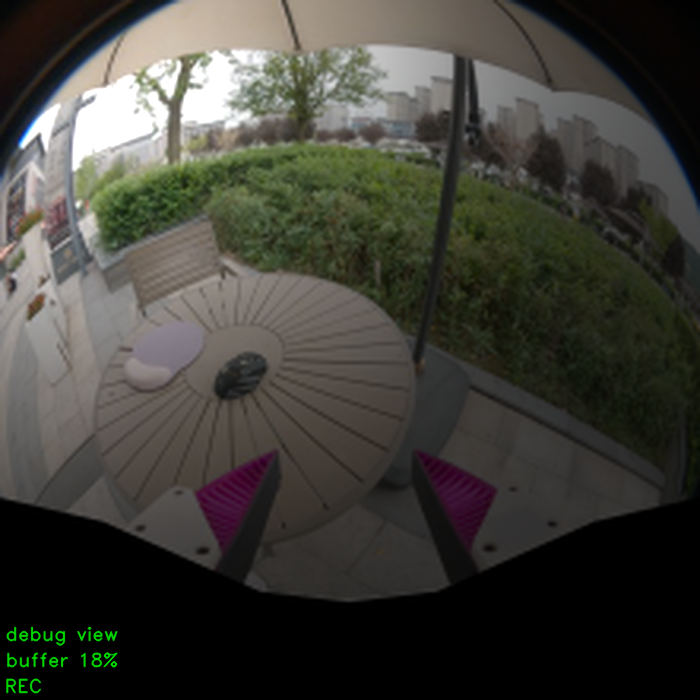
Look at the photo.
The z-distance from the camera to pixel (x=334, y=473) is 0.423 meters.
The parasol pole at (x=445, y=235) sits 0.922 meters from the camera.
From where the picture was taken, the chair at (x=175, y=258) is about 1.096 meters away.
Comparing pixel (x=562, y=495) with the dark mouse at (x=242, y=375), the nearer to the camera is the dark mouse at (x=242, y=375).
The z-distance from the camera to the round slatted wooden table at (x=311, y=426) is 0.490 meters.
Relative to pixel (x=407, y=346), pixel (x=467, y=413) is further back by 0.834 meters.
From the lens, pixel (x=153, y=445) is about 0.416 meters away.
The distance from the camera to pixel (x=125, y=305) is 2.038 meters.
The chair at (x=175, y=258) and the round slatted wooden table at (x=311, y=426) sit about 1.146 meters from each other.
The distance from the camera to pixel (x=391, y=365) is 0.610 meters.
